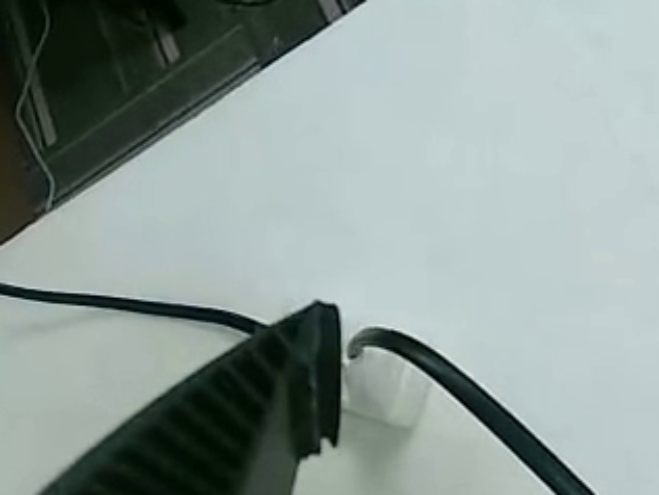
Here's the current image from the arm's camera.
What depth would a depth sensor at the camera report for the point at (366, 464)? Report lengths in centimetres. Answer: 31.1 cm.
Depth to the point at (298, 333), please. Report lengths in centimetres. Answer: 13.1 cm.
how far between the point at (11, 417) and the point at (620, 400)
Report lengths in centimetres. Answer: 24.2 cm.
